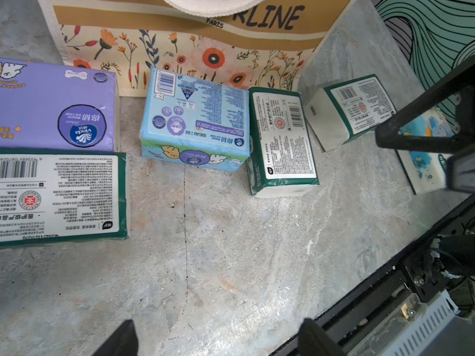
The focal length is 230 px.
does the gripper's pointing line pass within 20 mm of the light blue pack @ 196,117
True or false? false
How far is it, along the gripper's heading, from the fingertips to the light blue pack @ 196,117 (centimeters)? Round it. It's 23 cm.
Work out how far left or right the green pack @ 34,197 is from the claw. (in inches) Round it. My estimate is 7 in to the left.
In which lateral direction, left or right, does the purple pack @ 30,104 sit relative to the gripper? Hmm, left.
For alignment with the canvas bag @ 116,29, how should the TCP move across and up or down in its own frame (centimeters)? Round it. The alignment correction needed for the canvas bag @ 116,29 in the gripper frame is 12 cm to the left and 13 cm up.
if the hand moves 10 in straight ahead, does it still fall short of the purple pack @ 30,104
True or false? false
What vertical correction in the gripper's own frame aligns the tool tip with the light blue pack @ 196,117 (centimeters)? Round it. It's 4 cm up in the gripper's frame.
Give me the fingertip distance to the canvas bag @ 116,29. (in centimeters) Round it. Distance is 31 cm.
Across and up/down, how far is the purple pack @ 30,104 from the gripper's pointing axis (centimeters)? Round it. Move the gripper 19 cm to the left and 6 cm up.
